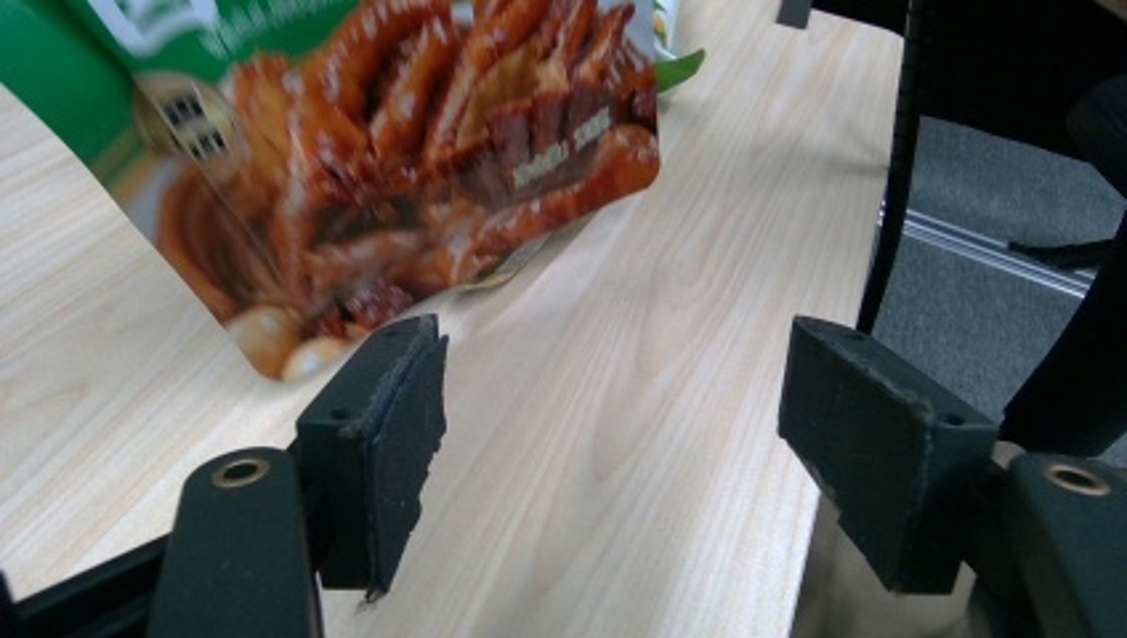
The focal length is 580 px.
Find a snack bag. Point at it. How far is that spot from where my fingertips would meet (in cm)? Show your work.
Where the fingertips would meet: pixel (612, 357), depth: about 11.4 cm
Snack bag: pixel (386, 136), depth: about 17.5 cm
Ahead = object depth - fingertip depth = 17.5 - 11.4 = 6.1 cm
Right of the fingertips: about -6.3 cm
Down from the fingertips: about -6.3 cm
Straight-line distance = sqrt(ahead^2 + right^2 + down^2) = sqrt(6.1^2 + (-6.3)^2 + (-6.3)^2) = 10.8 cm
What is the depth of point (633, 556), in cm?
17.4
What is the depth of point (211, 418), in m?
0.192
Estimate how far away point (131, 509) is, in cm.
17.3
